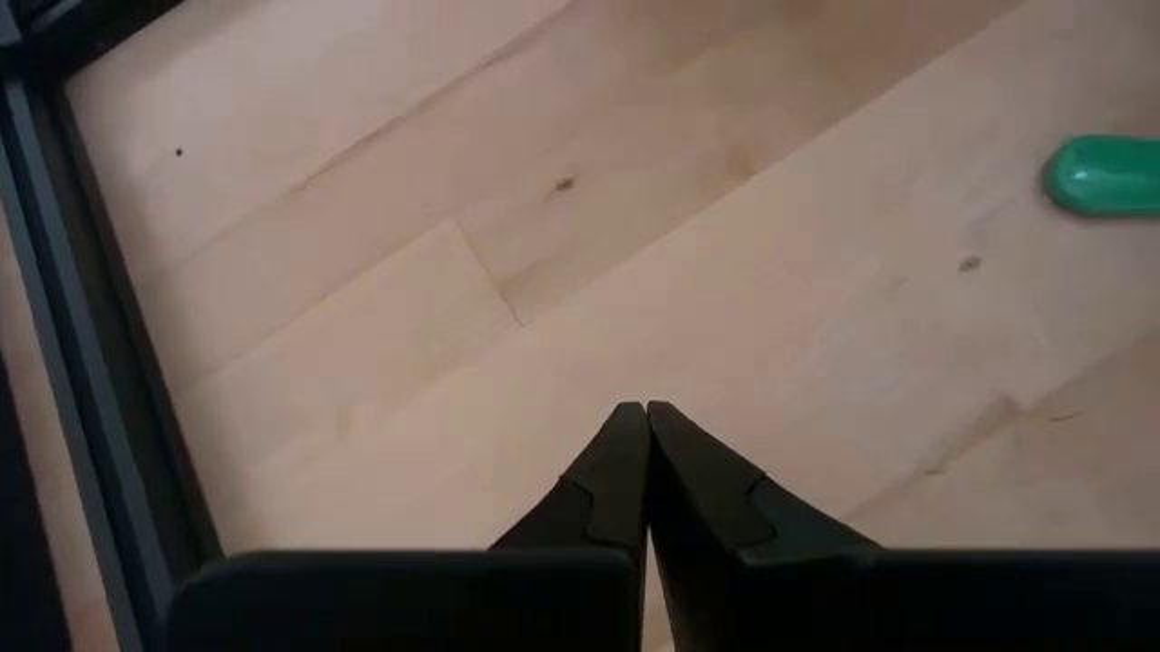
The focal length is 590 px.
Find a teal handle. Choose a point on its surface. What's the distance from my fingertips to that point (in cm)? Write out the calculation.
Where the fingertips would meet: at (639, 435), depth ≈ 11.0 cm
Teal handle: at (1101, 174), depth ≈ 15.3 cm
Ahead = object depth - fingertip depth = 15.3 - 11.0 = 4.3 cm
Right of the fingertips ≈ 12.6 cm
Down from the fingertips ≈ -6.0 cm
Total distance = √(ahead² + right² + down²) = √(4.3² + 12.6² + (-6.0)²) = 14.6 cm
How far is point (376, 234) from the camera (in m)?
0.199
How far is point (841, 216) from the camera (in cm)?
17.1
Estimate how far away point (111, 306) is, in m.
0.200
